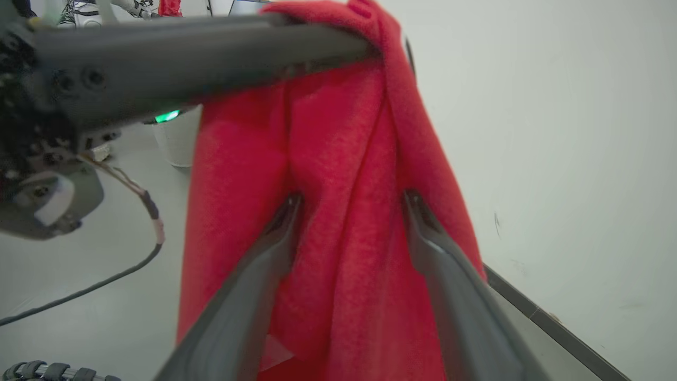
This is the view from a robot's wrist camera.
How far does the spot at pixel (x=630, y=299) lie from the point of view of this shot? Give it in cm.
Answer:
39.4 centimeters
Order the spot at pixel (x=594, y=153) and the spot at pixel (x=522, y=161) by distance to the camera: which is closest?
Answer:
The spot at pixel (x=594, y=153)
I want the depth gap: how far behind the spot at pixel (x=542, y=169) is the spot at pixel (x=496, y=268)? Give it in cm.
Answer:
12.4 centimeters
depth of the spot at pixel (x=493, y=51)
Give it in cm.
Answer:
50.2 centimeters
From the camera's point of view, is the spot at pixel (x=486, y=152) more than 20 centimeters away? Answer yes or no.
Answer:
Yes
